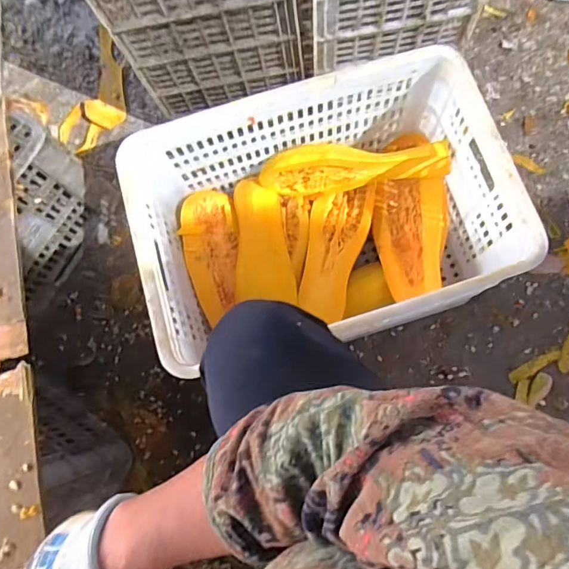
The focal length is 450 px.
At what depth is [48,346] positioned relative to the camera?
2.848 ft

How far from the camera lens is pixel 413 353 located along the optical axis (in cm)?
82.6

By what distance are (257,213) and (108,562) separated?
1.813 feet

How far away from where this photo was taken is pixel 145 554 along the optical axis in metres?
0.345

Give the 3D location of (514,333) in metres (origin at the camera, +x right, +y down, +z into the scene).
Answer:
(0.434, 0.092, 0.816)

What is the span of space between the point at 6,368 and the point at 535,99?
3.438 ft

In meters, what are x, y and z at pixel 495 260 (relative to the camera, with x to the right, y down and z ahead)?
(0.336, -0.038, 0.688)

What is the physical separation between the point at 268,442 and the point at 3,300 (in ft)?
1.461

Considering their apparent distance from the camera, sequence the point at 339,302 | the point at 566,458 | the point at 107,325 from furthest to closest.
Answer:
the point at 107,325, the point at 339,302, the point at 566,458

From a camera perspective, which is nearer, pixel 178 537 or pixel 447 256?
pixel 178 537

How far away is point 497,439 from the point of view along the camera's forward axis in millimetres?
209

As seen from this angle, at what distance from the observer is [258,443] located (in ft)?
1.028

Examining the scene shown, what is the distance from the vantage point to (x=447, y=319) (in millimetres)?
840

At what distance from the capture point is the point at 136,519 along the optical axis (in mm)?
359

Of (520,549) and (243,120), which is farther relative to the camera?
(243,120)

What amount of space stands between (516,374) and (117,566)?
2.343ft

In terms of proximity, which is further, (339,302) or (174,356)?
(339,302)

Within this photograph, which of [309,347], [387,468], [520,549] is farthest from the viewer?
[309,347]

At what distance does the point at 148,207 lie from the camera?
2.210 ft

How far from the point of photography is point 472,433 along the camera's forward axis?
0.221 m

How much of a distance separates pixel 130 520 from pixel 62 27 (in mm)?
1084

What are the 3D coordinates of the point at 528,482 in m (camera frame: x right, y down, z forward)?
(0.103, 0.084, 0.184)

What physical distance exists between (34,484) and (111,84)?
806 mm
